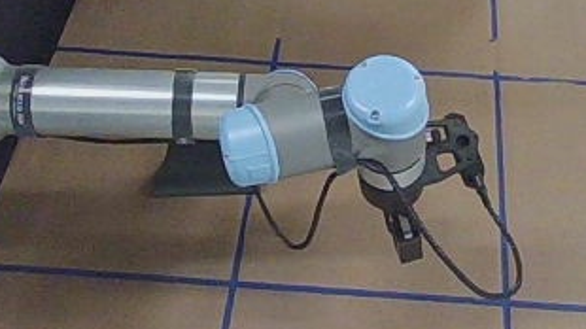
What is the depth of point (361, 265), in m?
1.039
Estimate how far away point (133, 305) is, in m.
1.005
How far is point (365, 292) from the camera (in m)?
1.015
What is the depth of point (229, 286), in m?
1.025
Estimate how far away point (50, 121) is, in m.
0.732
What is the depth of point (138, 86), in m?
0.740
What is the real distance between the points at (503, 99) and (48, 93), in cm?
75.0
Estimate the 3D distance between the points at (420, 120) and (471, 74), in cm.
62.7
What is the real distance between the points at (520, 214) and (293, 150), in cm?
56.6
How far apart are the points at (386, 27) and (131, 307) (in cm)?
64.4
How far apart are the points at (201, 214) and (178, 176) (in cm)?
7.0
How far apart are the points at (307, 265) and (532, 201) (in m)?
0.365
